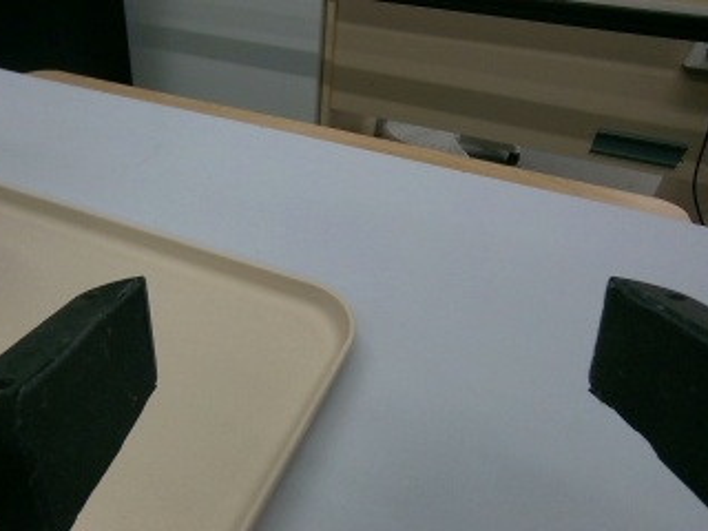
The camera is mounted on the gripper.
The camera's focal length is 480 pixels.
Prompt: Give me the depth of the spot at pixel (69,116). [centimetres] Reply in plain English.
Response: Along the camera's viewing axis, the spot at pixel (69,116) is 44.4 centimetres out.

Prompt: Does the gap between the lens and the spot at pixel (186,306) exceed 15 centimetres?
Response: Yes

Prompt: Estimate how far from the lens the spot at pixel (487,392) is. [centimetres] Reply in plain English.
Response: The spot at pixel (487,392) appears at a camera distance of 21.1 centimetres.

